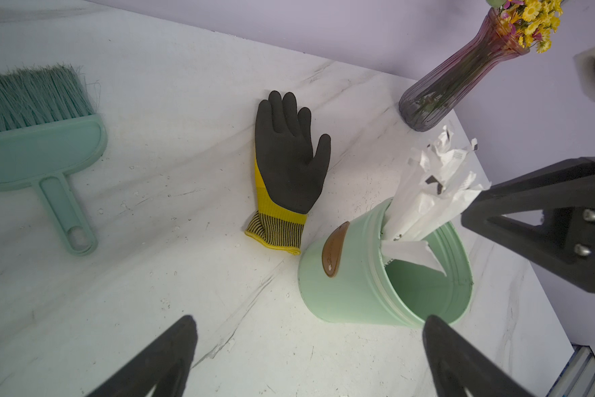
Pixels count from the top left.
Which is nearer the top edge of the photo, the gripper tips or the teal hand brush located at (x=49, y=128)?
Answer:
The teal hand brush located at (x=49, y=128).
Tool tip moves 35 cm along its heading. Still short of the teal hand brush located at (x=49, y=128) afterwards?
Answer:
No.
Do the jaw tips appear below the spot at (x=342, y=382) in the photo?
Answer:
No.
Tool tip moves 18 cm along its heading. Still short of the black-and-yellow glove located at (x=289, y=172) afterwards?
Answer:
Yes.
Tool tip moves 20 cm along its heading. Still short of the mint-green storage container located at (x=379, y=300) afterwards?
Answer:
No.
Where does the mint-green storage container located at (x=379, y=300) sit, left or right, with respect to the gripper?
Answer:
right
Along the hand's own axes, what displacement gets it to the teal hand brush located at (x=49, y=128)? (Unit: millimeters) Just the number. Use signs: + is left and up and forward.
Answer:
[+262, +45, +169]
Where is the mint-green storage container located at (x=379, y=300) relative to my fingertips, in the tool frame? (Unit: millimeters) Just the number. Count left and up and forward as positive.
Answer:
[-52, -57, +62]
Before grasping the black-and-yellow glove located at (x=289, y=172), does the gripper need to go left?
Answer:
Yes.
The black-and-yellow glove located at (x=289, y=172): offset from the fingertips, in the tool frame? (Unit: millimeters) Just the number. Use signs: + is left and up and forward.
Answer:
[+33, -26, +245]
